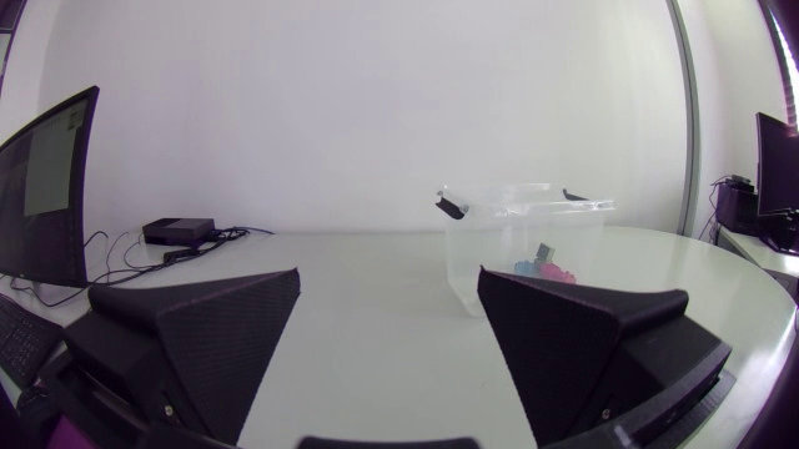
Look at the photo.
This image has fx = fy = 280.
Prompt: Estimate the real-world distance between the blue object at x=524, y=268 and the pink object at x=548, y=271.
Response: ~4.9 cm

